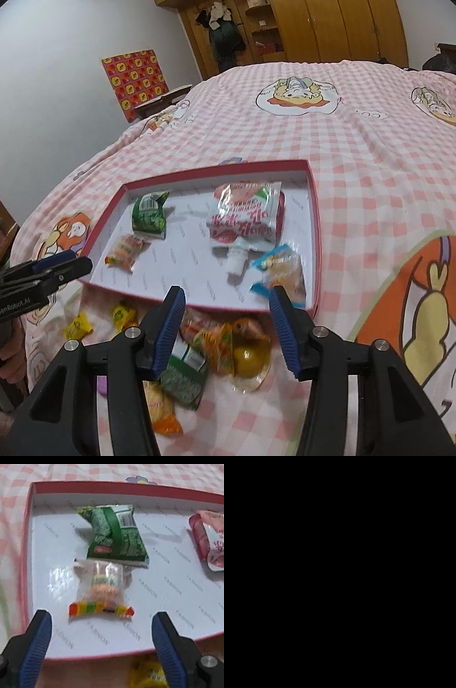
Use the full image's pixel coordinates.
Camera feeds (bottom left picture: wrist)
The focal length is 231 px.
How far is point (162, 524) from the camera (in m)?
0.260
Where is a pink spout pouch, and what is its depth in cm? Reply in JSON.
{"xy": [221, 540], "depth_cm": 22.0}
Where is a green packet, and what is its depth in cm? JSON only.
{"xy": [115, 537], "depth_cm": 19.5}
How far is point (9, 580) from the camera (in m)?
0.170
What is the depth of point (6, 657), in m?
0.076
